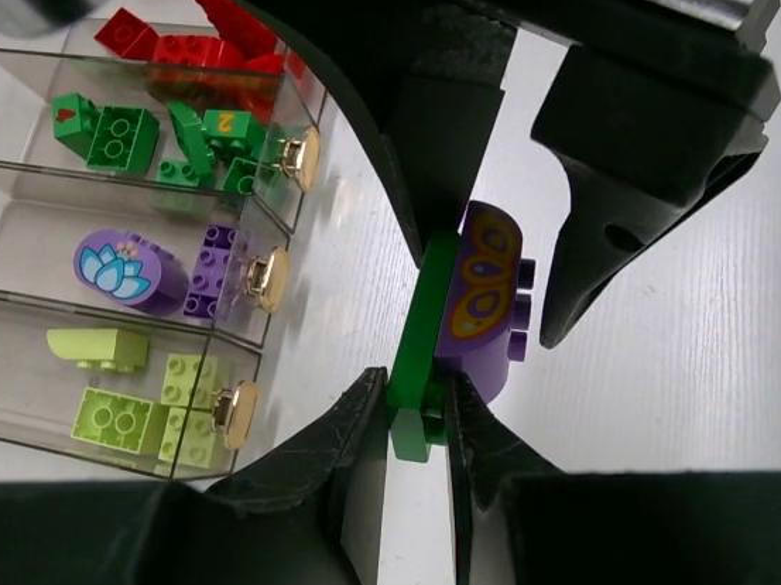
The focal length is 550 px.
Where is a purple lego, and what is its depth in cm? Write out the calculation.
Location: (116, 263)
Endpoints: (81, 244), (183, 299)
Size in pixels = sqrt((183 - 81)**2 + (299 - 244)**2) = 116 px
Real size ~ 7.0 cm
Depth = focal length * real size / size in pixels = 550 * 7.0 / 116 = 33.2 cm
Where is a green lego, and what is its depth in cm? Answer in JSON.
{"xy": [126, 136], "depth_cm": 37.7}
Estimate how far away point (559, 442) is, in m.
0.32
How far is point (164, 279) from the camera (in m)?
0.34
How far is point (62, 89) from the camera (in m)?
0.40
